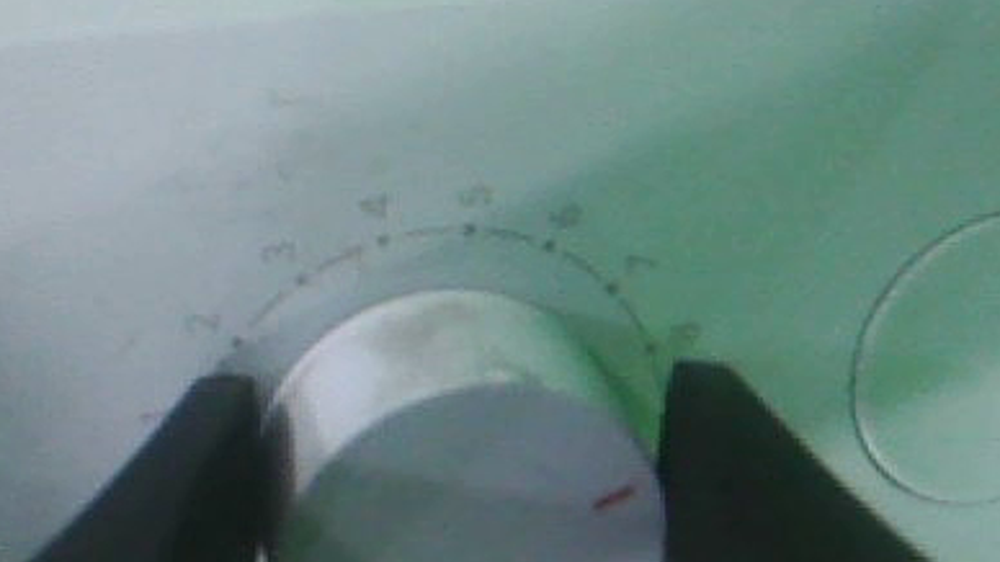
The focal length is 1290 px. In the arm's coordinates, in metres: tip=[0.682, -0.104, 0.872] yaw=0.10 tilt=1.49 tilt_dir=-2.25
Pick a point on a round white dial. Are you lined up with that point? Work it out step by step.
Round white dial: pixel (447, 527)
Where the gripper would land if lowered vertically: (447, 477)
Error right in the picture ~ 0.006 m
Error up in the picture ~ 0.009 m (measured in the arm's xy plane; from this camera angle, the point appears below the landing spot)
Picture right, in the arm's axes = (cos(yaw), sin(yaw)) = (cos(0.10), sin(0.10)) = (0.995, 0.100)
Picture up, in the arm's axes = (-sin(yaw), cos(yaw)) = (-0.100, 0.995)
Move = error right * picture right + error up * picture up = 0.006 * (0.995, 0.100) + 0.009 * (-0.100, 0.995) = (0.005, 0.010) m
Goal = tip + move = (0.682, -0.104) + (0.005, 0.010) = (0.687, -0.094) m
Length of the move = sqrt(0.005**2 + 0.010**2) = 0.011 m
Lined up (within 0.02 m)? 0.011 < 0.02, so yes
